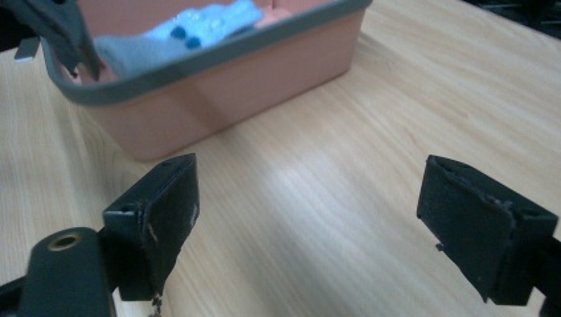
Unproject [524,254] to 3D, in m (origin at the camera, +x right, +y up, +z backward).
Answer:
(0.053, -0.021, -0.062)

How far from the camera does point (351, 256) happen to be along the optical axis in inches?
7.62

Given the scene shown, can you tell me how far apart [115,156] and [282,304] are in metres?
0.188

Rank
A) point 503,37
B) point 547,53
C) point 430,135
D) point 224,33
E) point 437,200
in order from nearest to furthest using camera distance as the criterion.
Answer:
point 437,200, point 224,33, point 430,135, point 547,53, point 503,37

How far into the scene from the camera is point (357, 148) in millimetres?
248

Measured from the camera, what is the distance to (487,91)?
0.285m

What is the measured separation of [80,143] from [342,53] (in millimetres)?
260

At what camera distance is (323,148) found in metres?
0.250

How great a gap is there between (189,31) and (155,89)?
76 millimetres

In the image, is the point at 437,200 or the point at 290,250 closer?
the point at 437,200

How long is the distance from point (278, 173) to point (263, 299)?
3.73 inches

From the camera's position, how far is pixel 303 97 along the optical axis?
28.9 centimetres

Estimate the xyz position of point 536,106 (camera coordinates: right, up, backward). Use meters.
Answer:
(0.244, 0.049, -0.271)

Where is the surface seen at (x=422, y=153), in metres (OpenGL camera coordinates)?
(0.121, 0.004, -0.243)

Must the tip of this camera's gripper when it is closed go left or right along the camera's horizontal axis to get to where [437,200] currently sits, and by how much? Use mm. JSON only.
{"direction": "right", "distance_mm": 38}

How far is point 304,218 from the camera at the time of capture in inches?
8.32

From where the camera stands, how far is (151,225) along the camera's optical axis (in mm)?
64

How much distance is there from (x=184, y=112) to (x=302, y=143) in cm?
10.1

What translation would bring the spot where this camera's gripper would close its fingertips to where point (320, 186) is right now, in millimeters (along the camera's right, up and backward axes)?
(23, -16, -115)

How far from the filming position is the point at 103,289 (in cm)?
4.6

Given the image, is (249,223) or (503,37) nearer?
(249,223)

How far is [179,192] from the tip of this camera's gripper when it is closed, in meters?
0.050

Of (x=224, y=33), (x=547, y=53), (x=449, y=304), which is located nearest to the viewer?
(x=449, y=304)

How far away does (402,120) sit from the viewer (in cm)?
26.6

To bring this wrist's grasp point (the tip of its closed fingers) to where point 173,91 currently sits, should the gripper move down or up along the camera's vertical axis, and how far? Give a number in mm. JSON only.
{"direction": "up", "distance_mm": 53}

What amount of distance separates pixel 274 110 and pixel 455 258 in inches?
8.69
